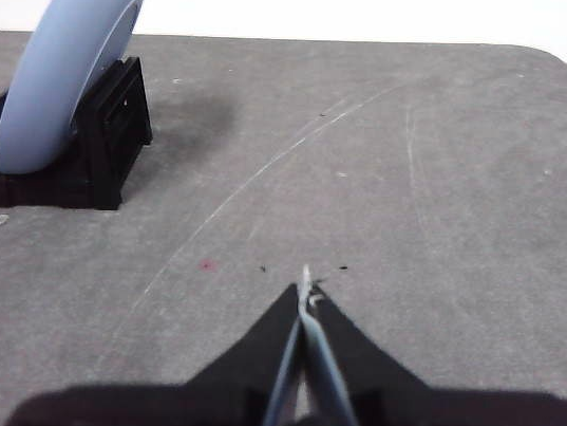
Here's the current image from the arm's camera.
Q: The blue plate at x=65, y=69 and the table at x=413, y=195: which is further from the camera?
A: The table is the farther one.
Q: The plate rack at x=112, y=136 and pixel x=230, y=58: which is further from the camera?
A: Pixel x=230, y=58 is the farther one.
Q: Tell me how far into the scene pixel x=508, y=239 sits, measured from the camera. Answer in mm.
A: I'd say 342 millimetres.
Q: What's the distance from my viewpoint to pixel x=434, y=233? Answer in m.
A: Approximately 0.35 metres.
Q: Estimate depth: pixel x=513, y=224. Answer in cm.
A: Approximately 36 centimetres.
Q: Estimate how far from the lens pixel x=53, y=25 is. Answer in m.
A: About 0.26 metres from the camera.
